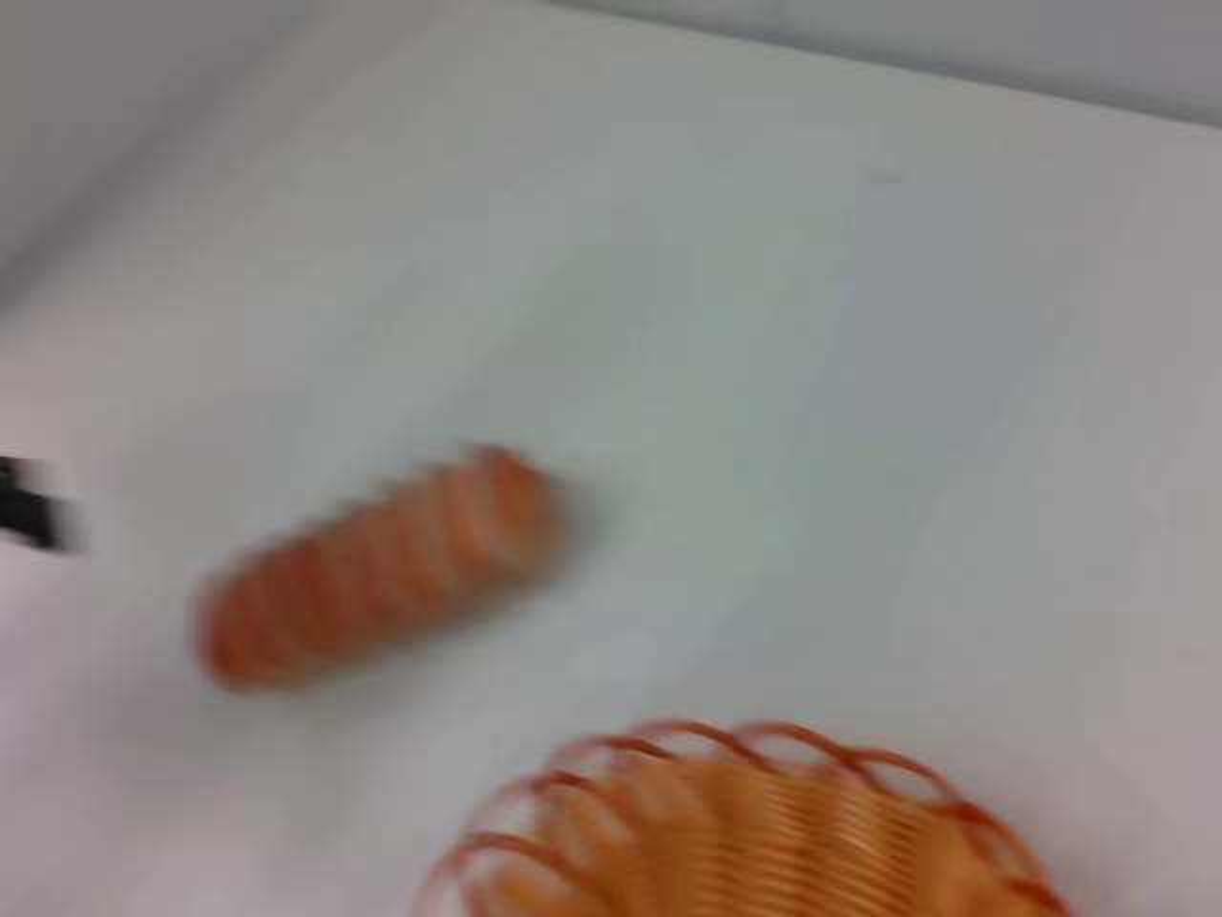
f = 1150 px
The longest measurement of the bread is around 14.2 cm.
In reality, the bread is 5.1 cm wide.
